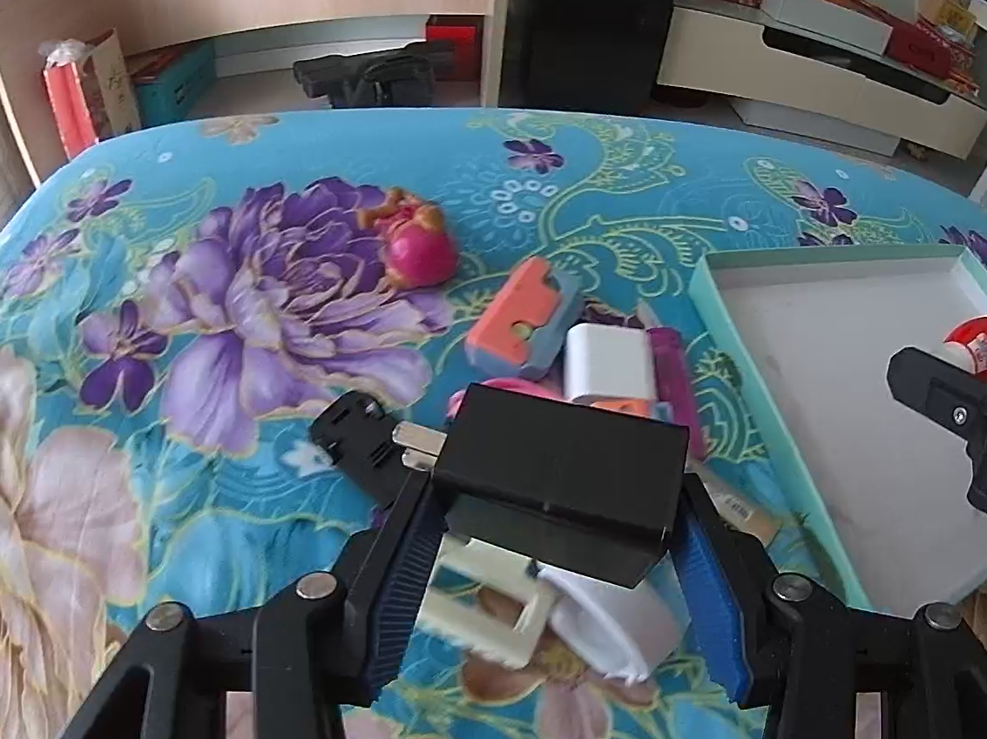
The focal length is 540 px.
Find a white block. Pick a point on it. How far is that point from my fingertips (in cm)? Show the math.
Where the fingertips would meet: pixel (547, 482), depth ≈ 13.1 cm
White block: pixel (604, 359), depth ≈ 25.3 cm
Ahead = object depth - fingertip depth = 25.3 - 13.1 = 12.2 cm
Right of the fingertips ≈ 2.7 cm
Down from the fingertips ≈ -2.7 cm
Distance = sqrt(ahead^2 + right^2 + down^2) = sqrt(12.2^2 + 2.7^2 + (-2.7)^2) = 12.8 cm
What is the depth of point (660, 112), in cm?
138.5
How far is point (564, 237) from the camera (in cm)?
33.6
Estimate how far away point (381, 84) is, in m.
1.21
